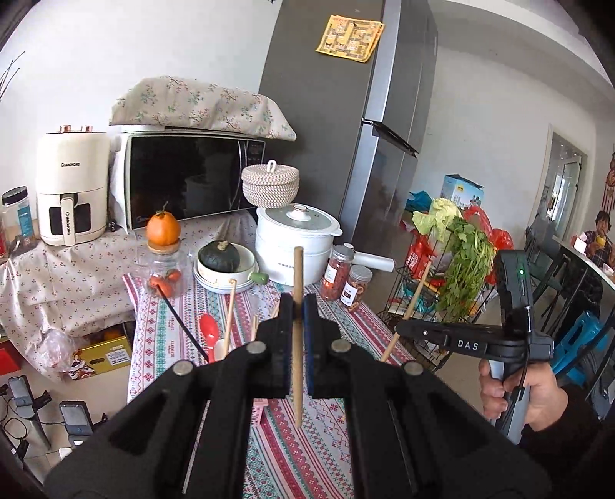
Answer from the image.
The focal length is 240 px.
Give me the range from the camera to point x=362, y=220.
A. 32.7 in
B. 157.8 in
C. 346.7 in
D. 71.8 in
A.
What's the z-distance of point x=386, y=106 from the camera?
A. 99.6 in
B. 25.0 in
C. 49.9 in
B.
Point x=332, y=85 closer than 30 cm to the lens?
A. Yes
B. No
B.
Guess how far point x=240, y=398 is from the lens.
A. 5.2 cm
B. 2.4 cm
A.
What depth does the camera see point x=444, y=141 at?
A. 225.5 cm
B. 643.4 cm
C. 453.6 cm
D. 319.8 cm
A.
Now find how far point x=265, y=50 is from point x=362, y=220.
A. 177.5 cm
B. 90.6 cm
B.
